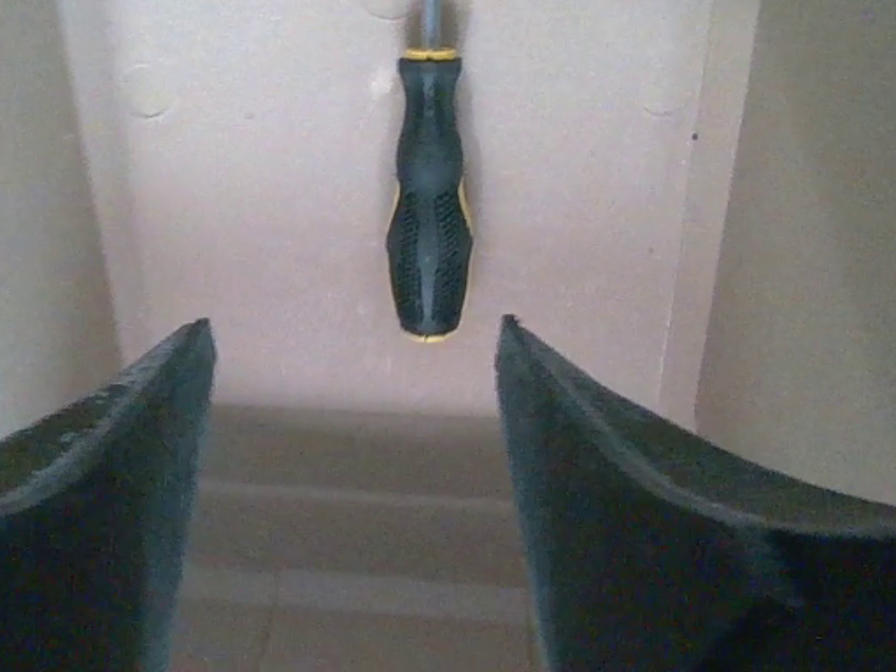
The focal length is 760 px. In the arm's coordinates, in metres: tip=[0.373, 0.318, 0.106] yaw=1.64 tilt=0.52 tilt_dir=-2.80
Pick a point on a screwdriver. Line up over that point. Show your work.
Screwdriver: at (430, 241)
Going straight down, the gripper lands at: (394, 213)
Gap right in the image ~ 0.011 m
Gap up in the image ~ -0.006 m
Image right, in the arm's axes = (cos(yaw), sin(yaw)) = (cos(1.64), sin(1.64)) = (-0.069, 0.998)
Image up, in the arm's axes = (-sin(yaw), cos(yaw)) = (-0.998, -0.069)
Move = gap right * image right + gap up * image up = 0.011 * (-0.069, 0.998) + (-0.006) * (-0.998, -0.069) = (0.005, 0.011) m
New position = tip + move = (0.373, 0.318) + (0.005, 0.011) = (0.378, 0.329) m
Length of the move = sqrt(0.005**2 + 0.011**2) = 0.012 m
Lined up before moving (within 0.02 m)? 0.012 < 0.02, so yes
